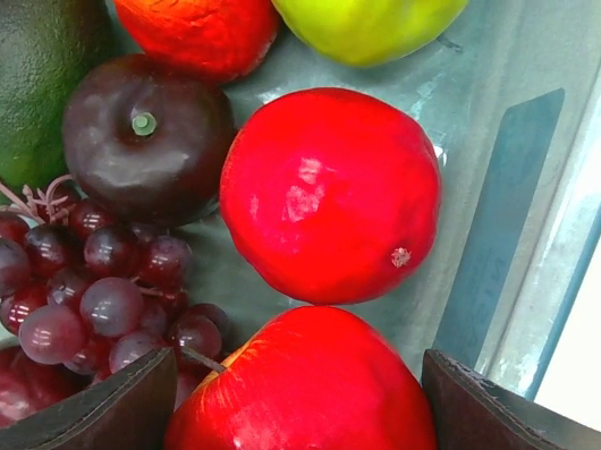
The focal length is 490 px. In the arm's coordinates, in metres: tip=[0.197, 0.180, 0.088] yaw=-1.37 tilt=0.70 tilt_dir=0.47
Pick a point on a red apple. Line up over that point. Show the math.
Red apple: pixel (306, 442)
Where the gripper would land: (302, 366)
Error right in the picture ≈ 0.011 m
Error up in the picture ≈ -0.003 m
Picture right, in the arm's axes = (cos(yaw), sin(yaw)) = (cos(-1.37), sin(-1.37)) = (0.199, -0.980)
Picture up, in the arm's axes = (-sin(yaw), cos(yaw)) = (0.980, 0.199)
Move = error right · picture right + error up · picture up = 0.011 · (0.199, -0.980) + (-0.003) · (0.980, 0.199) = (-0.001, -0.011) m
New position = tip + move = (0.197, 0.180) + (-0.001, -0.011) = (0.196, 0.169) m
Distance to move = √((-0.001)² + (-0.011)²) = 0.011 m
Lined up before the move (within 0.02 m)? 0.011 < 0.02, so yes
